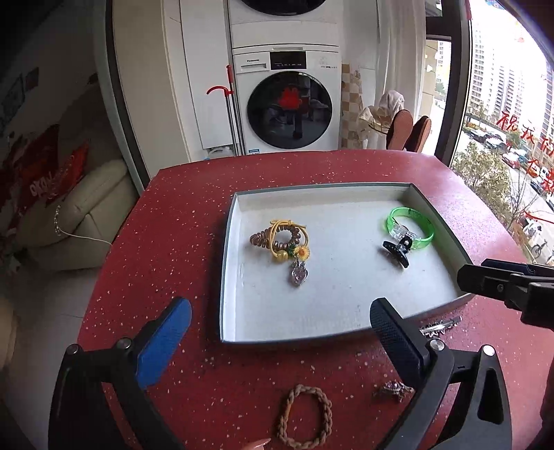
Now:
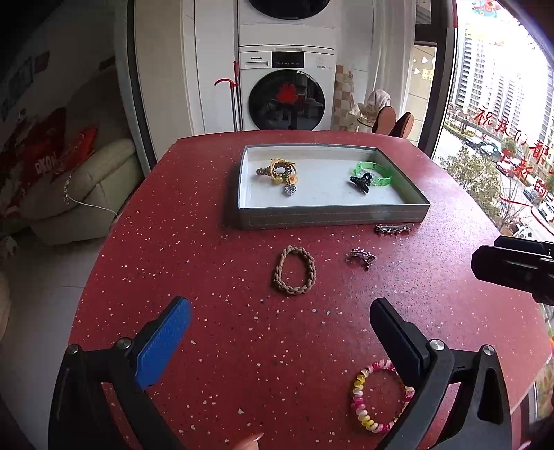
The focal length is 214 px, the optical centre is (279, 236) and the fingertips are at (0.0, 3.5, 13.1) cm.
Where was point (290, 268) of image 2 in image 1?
[299, 415]
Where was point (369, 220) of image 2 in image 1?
[411, 318]
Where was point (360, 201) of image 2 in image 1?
[396, 284]
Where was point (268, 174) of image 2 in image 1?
[267, 246]
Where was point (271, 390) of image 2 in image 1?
out of view
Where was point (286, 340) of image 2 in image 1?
out of view
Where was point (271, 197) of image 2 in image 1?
[273, 287]
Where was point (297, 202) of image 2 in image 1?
[310, 296]
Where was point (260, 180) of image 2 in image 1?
[256, 253]
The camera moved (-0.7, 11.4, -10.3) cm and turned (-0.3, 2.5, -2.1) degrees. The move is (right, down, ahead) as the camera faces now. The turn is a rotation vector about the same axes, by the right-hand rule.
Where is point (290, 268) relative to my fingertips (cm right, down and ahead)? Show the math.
Match in image 1: (299, 415)
Lens distortion: too large to triangulate
Depth: about 23.7 cm
Right of the camera = (x - centre x) * depth / focal length = (290 - 279) * 23.7 / 214 = 1.2 cm
Down from the camera = (y - centre y) * depth / focal length = (268 - 236) * 23.7 / 214 = 3.5 cm
Offset = (right, down, depth) - fingertips = (1.2, 3.5, 23.7) - (0.0, 3.5, 13.1) = (1.2, 0.0, 10.6) cm
Between the fingers? no
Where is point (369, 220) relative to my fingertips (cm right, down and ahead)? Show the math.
Match in image 1: (411, 318)
Lens distortion: too large to triangulate
Depth: about 28.3 cm
Right of the camera: about 12.7 cm
Down from the camera: about -2.2 cm
Offset = (right, down, depth) - fingertips = (12.7, -2.2, 28.3) - (0.0, 3.5, 13.1) = (12.7, -5.7, 15.2) cm
Between the fingers? no
